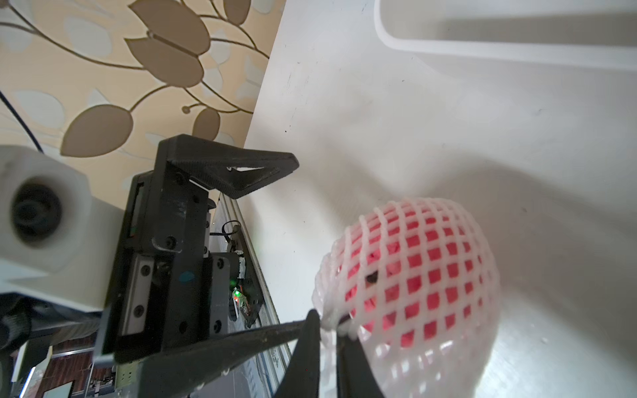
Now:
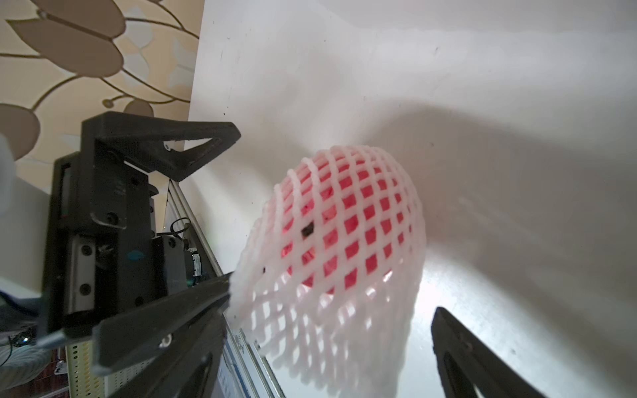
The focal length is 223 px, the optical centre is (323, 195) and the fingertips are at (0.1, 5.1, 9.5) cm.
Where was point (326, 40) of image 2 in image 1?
[405, 82]
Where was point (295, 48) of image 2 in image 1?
[368, 82]
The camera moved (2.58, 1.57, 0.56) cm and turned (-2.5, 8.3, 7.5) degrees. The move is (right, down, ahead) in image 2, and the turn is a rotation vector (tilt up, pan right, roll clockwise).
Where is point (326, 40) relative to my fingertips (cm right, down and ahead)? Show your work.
In image 1: (405, 82)
Lens distortion: small
Without the rotation = (405, 82) rotated by (2.5, -8.3, -7.5) degrees = (356, 66)
Shift in x = 356 − 326 = 30 px
Pixels from centre = 356 − 323 = 33 px
Depth = (focal length × move right − pixels from centre × move ahead) / shift = (223 × 2.58 − 33 × 0.56) / 30 = (575.34 − 18.48) / 30 = 556.86 / 30 = 18.6 cm
Right of the camera ≈ 0.2 cm
Down from the camera ≈ -12.0 cm
Offset = (right, down, depth) − fingertips = (0.2, -12.0, 18.6) − (0.1, 5.1, 9.5) = (0.1, -17.1, 9.1) cm
If I closed now, would that point be between the fingertips? no
